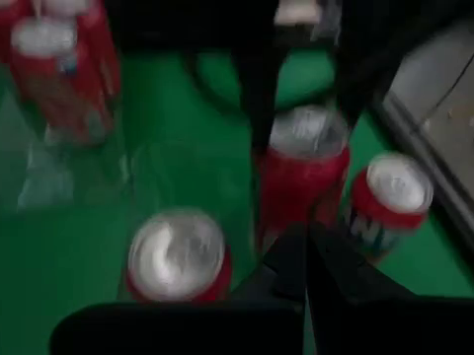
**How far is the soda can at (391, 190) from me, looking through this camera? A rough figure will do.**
25 cm

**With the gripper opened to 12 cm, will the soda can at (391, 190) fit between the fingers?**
Yes

